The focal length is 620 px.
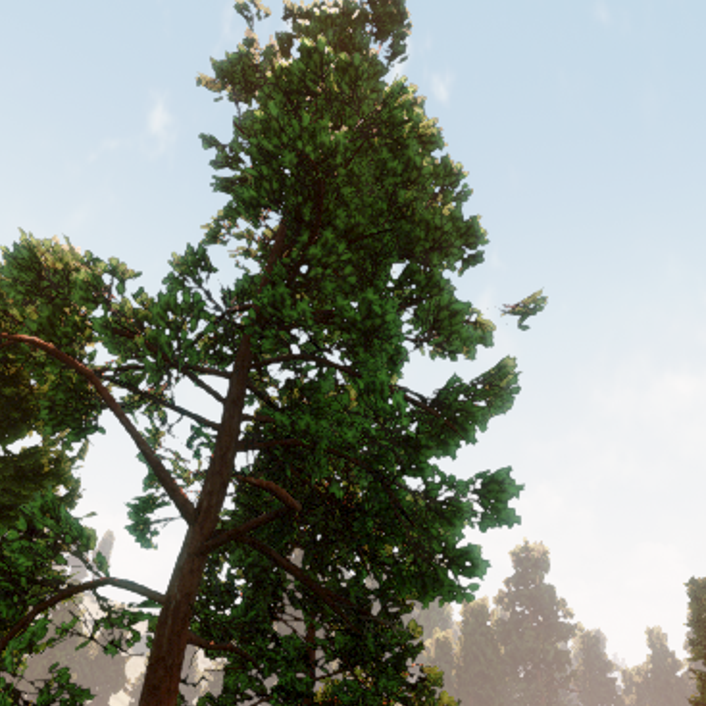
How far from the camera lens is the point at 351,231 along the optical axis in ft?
60.5

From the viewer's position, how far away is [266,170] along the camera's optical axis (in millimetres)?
14654

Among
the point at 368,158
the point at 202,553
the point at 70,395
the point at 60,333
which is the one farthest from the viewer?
the point at 368,158

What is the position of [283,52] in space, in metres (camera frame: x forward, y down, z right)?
(26.16, -12.42, -2.85)

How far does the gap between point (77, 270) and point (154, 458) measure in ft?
17.9

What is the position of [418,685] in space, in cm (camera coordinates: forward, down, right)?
(2135, 1183, 234)

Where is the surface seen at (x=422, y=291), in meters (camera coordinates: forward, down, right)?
(18.62, -1.85, 2.10)

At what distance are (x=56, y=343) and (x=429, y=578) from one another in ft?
36.1

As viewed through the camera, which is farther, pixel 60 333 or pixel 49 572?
pixel 49 572

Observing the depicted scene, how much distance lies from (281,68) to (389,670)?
17925mm

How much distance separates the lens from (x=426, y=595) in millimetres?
14173

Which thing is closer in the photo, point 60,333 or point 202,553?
point 202,553

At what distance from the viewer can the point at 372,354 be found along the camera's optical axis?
50.6 feet

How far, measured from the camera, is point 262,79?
23.0 meters

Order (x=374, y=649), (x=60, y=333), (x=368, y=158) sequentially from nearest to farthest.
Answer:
(x=60, y=333) < (x=374, y=649) < (x=368, y=158)

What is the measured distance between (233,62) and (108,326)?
10.9 metres

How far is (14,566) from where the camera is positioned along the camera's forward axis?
1426 centimetres

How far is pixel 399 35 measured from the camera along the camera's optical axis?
76.9 ft

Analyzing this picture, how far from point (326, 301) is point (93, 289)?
28.7 feet

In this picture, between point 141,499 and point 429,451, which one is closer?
point 429,451

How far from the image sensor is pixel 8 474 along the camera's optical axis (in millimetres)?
21468

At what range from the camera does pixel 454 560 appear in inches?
568

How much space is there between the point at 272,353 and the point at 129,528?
813 cm
